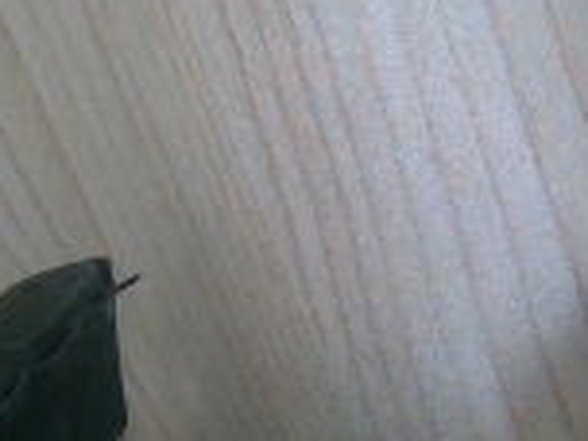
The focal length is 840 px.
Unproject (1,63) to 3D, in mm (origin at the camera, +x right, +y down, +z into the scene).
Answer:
(-42, -23, 126)

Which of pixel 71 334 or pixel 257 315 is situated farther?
pixel 257 315

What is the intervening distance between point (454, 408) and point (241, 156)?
47mm

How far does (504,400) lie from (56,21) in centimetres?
8.6

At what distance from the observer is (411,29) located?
0.127m

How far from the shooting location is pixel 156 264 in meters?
0.121

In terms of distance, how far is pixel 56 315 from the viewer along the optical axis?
8.1 centimetres

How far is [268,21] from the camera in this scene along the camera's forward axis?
12.7 cm

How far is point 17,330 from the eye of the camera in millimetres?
78

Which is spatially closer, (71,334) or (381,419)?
(71,334)

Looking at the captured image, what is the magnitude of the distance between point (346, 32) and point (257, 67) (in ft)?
0.047

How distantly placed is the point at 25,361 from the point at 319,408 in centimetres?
5.4

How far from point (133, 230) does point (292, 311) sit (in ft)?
0.084

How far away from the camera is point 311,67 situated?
126 mm

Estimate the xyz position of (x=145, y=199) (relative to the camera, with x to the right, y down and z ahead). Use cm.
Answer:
(-2.1, -0.3, 12.3)

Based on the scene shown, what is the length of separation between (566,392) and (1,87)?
9.3cm

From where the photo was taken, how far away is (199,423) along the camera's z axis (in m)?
0.118

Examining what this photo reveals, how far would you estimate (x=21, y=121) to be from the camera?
0.410ft

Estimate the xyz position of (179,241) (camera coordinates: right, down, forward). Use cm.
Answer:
(-1.6, 0.3, 12.2)

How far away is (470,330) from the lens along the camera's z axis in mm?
120
